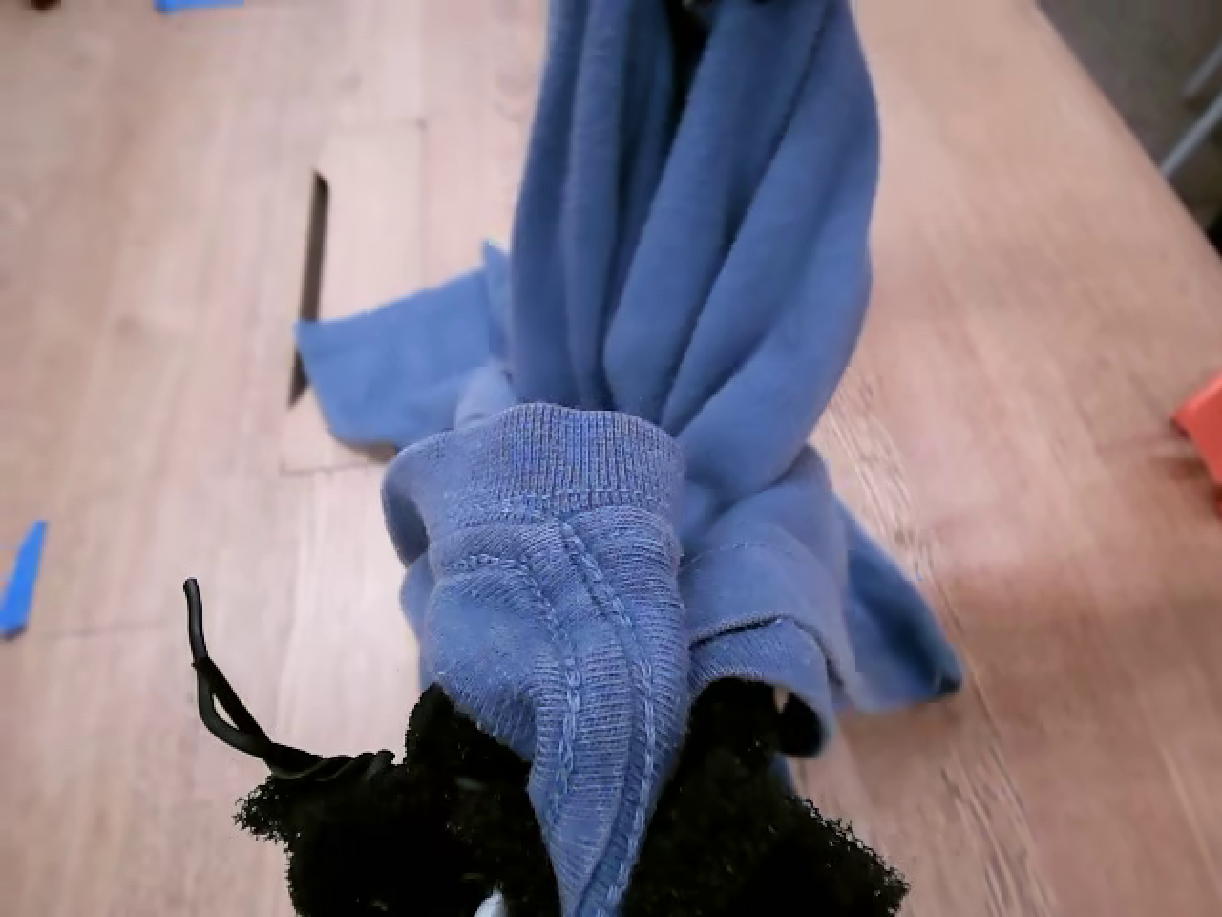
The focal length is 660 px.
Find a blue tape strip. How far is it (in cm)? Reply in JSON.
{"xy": [20, 593], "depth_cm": 37.9}
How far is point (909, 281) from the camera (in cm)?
46.7
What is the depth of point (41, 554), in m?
0.39
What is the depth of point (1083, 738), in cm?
33.6
